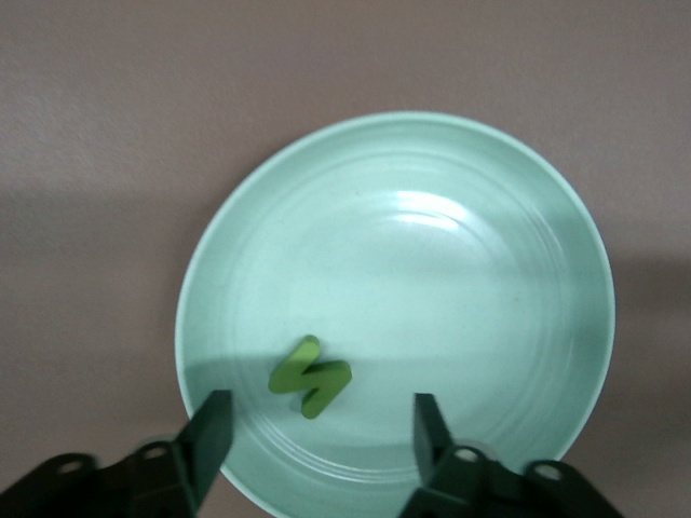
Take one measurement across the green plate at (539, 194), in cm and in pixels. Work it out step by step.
True span ≈ 19.3 cm
Edge pixels: (180, 385), (600, 238)
Span in the image = sqrt((600 - 180)^2 + (385 - 238)^2) = 445 px
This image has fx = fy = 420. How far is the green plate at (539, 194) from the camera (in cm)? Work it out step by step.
Depth = focal length * true span / span in the image = 420 * 19.3 / 445 = 18.2 cm
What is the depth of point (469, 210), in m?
0.199
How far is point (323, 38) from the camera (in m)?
0.183
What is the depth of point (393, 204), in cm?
19.5
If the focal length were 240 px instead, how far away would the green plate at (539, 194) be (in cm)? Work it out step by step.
Depth = focal length * true span / span in the image = 240 * 19.3 / 445 = 10.4 cm
